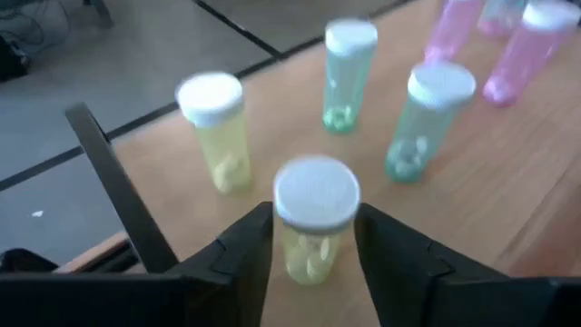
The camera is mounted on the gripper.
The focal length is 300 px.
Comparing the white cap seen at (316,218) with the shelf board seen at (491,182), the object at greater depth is the shelf board.
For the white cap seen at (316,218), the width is 3 centimeters.
